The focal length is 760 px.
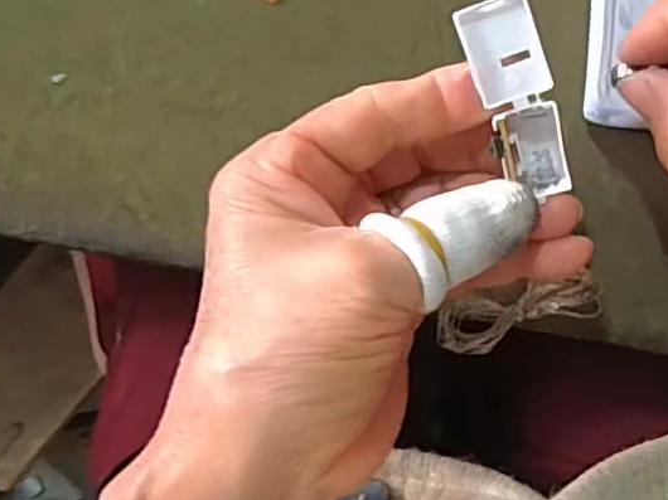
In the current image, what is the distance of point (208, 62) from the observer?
271 mm

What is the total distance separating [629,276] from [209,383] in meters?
0.166

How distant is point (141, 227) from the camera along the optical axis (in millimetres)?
269

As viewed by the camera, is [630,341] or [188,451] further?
[630,341]

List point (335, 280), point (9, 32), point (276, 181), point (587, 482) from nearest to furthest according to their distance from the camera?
point (335, 280), point (276, 181), point (9, 32), point (587, 482)

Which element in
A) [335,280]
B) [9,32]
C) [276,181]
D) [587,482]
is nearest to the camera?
[335,280]

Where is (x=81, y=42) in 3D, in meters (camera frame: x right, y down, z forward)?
(-0.087, -0.072, 0.270)

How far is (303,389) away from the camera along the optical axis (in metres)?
0.178

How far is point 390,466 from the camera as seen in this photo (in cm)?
31.7

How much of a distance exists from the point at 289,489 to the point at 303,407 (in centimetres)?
2.6

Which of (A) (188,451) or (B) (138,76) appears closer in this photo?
(A) (188,451)

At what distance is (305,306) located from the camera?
0.178 meters

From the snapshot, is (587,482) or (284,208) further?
(587,482)

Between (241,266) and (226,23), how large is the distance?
0.116 m

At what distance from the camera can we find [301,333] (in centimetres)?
17.6

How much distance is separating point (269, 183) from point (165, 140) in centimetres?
8.8

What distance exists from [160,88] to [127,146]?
23 mm

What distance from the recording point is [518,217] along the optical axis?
20.1cm

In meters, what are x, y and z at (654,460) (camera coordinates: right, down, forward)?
(0.137, 0.090, 0.317)

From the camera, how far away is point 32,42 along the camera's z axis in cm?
26.8

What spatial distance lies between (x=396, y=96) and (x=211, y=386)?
0.091m

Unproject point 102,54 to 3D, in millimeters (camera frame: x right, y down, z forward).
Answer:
(-80, -68, 270)

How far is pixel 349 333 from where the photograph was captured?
0.177m
